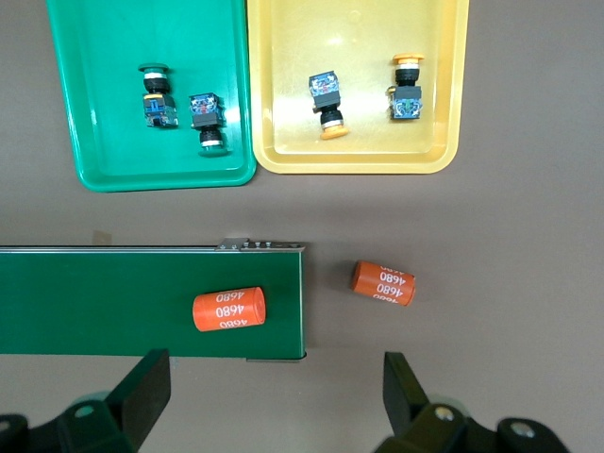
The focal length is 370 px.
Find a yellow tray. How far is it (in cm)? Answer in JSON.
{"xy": [300, 40], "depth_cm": 47.5}
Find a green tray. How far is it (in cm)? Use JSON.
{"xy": [104, 38], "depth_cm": 48.8}
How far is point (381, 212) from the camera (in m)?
0.517
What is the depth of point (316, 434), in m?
0.599
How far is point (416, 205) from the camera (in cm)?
51.2
